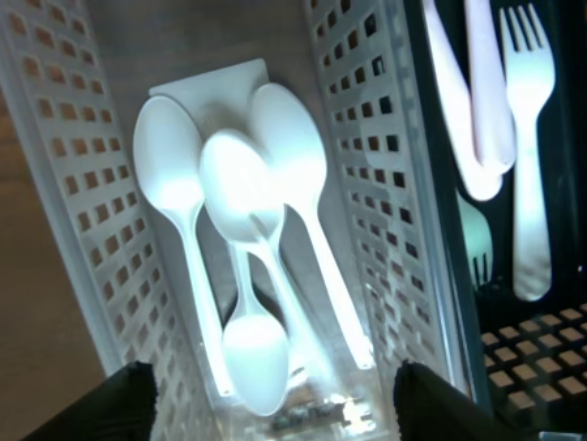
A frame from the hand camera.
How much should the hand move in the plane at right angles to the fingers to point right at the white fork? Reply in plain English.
5.2 inches to the right and 2.3 inches up in the tool frame.
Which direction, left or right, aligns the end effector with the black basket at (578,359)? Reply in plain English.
That's right.
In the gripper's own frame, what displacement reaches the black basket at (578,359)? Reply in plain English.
Measured from the fingertips in the gripper frame, the black basket at (578,359) lies 5.8 inches to the right, 2.7 inches down and 3.2 inches forward.
